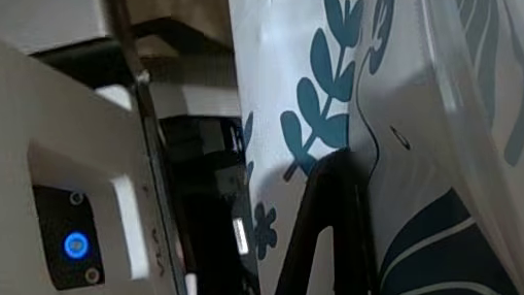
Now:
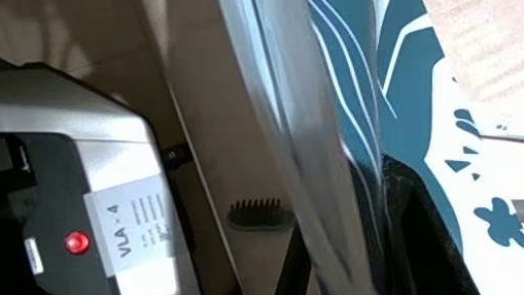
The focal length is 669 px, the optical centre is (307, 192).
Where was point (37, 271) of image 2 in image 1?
[243, 252]
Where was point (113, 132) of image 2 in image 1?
hidden
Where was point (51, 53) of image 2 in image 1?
hidden
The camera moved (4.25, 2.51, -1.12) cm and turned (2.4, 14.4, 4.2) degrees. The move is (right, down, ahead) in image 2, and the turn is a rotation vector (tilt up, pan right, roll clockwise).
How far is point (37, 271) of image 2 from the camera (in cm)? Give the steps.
Match in image 1: (243, 252)
Lens distortion: small
With the camera's turn undone = (243, 252) rotated by (-2.4, -14.4, -4.2) degrees = (71, 296)
Shift in x = 71 - 37 = 34 px
Pixels from centre = 71 - 307 = -236 px
Depth = (focal length * move right - pixels from centre * move ahead) / shift = (669 * 4.25 - (-236) * (-1.12)) / 34 = (2843.25 - 264.32) / 34 = 2578.93 / 34 = 75.9 cm
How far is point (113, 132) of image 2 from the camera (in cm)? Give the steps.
Match in image 1: hidden, so can't triangulate
Estimated depth: about 79.4 cm
